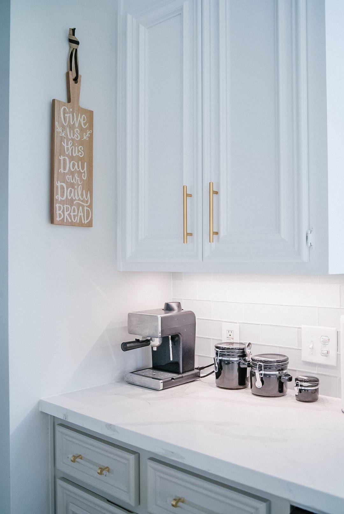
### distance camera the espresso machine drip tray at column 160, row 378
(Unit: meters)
Maybe 1.96m.

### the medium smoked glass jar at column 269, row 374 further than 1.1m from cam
yes

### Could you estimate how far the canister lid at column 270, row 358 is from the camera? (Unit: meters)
It's 1.87m away.

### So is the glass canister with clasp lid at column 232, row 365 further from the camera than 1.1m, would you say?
yes

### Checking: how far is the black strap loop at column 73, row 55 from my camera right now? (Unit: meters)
I'd say 1.95m.

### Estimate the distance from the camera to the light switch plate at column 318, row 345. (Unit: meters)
The light switch plate at column 318, row 345 sits about 1.91m away.

